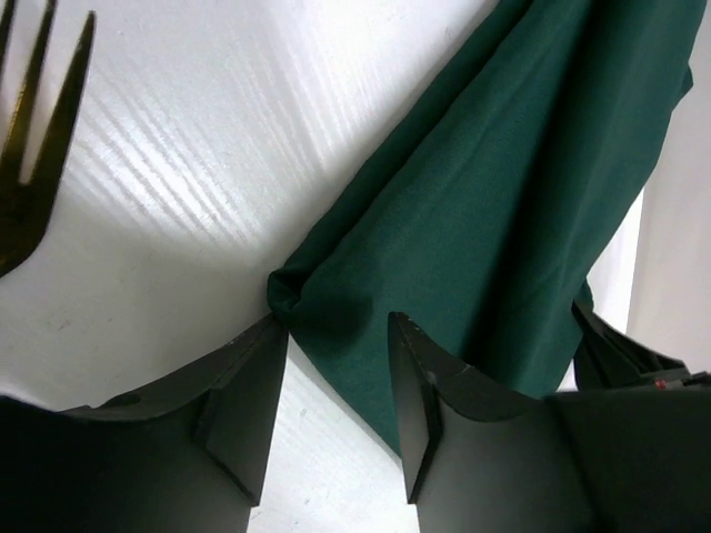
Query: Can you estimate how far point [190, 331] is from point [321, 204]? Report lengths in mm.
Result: About 58 mm apart.
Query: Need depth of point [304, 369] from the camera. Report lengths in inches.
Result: 6.5 in or so.
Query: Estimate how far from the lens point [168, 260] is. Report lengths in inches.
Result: Roughly 4.5 in.
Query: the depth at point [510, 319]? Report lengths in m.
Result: Maybe 0.240 m.
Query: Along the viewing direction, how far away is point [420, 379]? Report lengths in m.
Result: Approximately 0.091 m.
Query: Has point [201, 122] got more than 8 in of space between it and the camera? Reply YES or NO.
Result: NO
